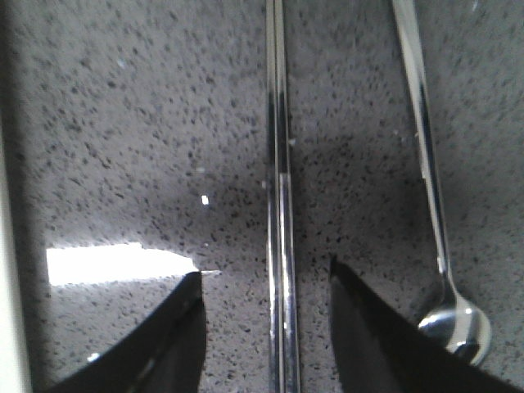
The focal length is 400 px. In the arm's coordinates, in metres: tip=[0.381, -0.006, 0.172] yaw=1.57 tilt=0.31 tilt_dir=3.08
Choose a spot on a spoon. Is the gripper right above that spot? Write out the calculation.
Spoon: at (455, 323)
Where the gripper would land: (265, 251)
Gap right in the image ≈ 0.084 m
Gap up in the image ≈ -0.034 m
Image right, in the arm's axes = (cos(yaw), sin(yaw)) = (cos(1.57), sin(1.57)) = (0.001, 1.000)
Image up, in the arm's axes = (-sin(yaw), cos(yaw)) = (-1.000, 0.001)
Move = gap right · image right + gap up · image up = 0.084 · (0.001, 1.000) + (-0.034) · (-1.000, 0.001) = (0.034, 0.084) m
New position = tip + move = (0.381, -0.006) + (0.034, 0.084) = (0.415, 0.078) m
Distance to move = √(0.034² + 0.084²) = 0.091 m
Lined up (within 0.02 m)? 0.091 ≥ 0.02, so no
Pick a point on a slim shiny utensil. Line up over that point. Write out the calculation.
Slim shiny utensil: at (284, 364)
Where the gripper would land: (265, 251)
Gap right in the image ≈ 0.007 m
Gap up in the image ≈ -0.051 m
Image right, in the arm's axes = (cos(yaw), sin(yaw)) = (cos(1.57), sin(1.57)) = (0.001, 1.000)
Image up, in the arm's axes = (-sin(yaw), cos(yaw)) = (-1.000, 0.001)
Move = gap right · image right + gap up · image up = 0.007 · (0.001, 1.000) + (-0.051) · (-1.000, 0.001) = (0.051, 0.007) m
New position = tip + move = (0.381, -0.006) + (0.051, 0.007) = (0.432, 0.001) m
Distance to move = √(0.051² + 0.007²) = 0.051 m
Lined up before the move (within 0.02 m)? 0.051 ≥ 0.02, so no
